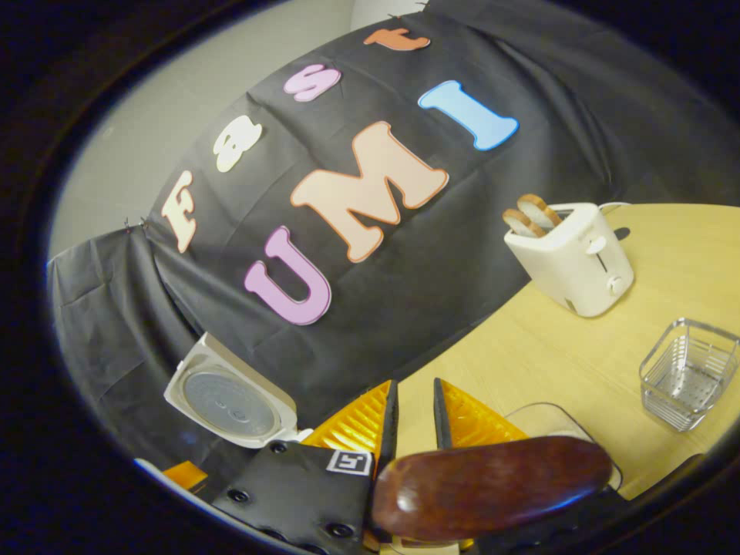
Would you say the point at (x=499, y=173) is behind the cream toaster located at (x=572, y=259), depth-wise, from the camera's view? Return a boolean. True
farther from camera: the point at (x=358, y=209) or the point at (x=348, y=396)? Of the pair the point at (x=358, y=209) and the point at (x=348, y=396), the one farther out is the point at (x=348, y=396).
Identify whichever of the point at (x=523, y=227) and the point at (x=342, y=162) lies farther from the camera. In terms of distance to the camera, between the point at (x=523, y=227) and the point at (x=342, y=162) the larger belongs to the point at (x=342, y=162).
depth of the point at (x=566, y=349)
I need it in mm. The point at (x=566, y=349) appears at a camera distance of 294 millimeters.
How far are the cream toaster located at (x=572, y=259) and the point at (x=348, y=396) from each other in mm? Measured point to point, the cream toaster located at (x=572, y=259) and the point at (x=348, y=396) are 773 millimeters apart.
